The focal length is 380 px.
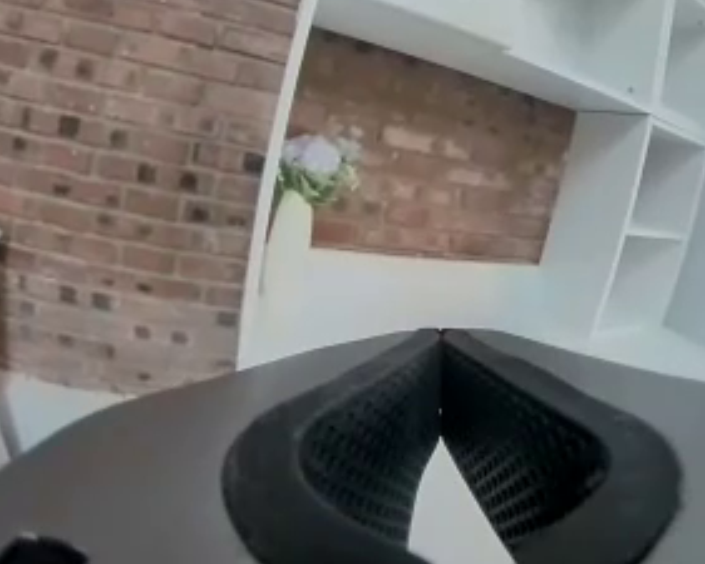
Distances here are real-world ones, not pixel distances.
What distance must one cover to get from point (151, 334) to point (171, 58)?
0.575 m

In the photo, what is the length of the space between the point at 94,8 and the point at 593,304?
1.169 meters

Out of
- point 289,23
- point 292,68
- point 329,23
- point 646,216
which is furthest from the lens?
point 646,216

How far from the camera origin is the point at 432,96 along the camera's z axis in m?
0.736

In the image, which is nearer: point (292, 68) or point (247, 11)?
point (292, 68)

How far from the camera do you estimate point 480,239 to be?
92.9 cm

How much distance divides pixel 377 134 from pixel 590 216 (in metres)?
0.517

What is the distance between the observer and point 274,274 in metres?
0.696

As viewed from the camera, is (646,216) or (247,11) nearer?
(247,11)

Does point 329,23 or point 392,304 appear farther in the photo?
point 392,304

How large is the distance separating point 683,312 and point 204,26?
1.589m

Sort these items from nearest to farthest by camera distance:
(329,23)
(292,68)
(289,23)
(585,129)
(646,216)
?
(292,68) < (329,23) < (289,23) < (585,129) < (646,216)

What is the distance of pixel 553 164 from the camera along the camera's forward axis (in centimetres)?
88.8

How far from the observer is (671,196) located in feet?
2.447

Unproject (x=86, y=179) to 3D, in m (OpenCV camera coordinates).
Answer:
(-0.526, -0.160, 0.681)

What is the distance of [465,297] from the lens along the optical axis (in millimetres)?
846

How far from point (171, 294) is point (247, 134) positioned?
375 millimetres

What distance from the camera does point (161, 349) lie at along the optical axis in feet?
2.866

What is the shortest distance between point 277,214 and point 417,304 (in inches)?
13.02

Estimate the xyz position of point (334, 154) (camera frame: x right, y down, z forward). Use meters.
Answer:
(-0.034, -0.205, 0.602)

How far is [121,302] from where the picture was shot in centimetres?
80.5

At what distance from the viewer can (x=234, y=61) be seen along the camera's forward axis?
635mm

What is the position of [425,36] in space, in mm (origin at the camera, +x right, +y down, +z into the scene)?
(99, -361, 473)
